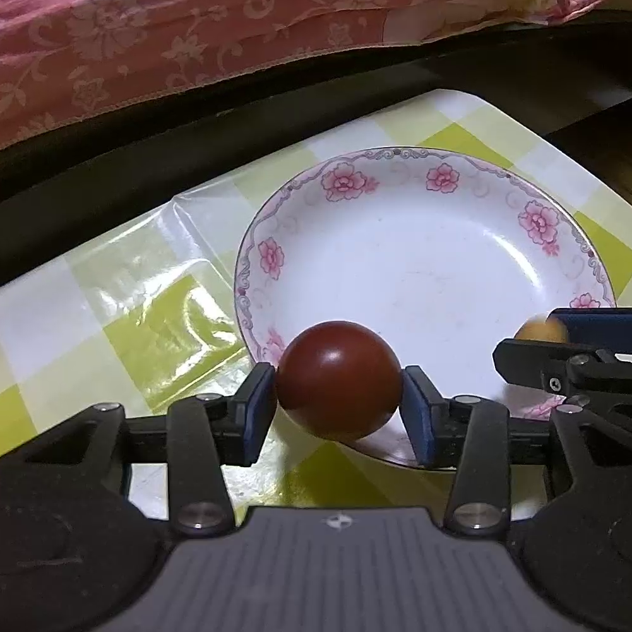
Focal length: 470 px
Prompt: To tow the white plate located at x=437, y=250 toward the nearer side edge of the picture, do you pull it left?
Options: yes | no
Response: no

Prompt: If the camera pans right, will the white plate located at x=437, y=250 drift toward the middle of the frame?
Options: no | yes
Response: yes

